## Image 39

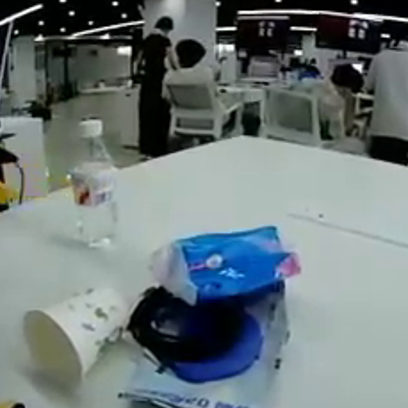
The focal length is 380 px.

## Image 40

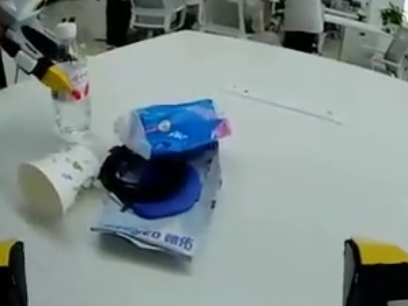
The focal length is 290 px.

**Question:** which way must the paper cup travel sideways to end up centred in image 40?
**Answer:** right

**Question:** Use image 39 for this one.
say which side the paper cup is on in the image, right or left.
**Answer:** left

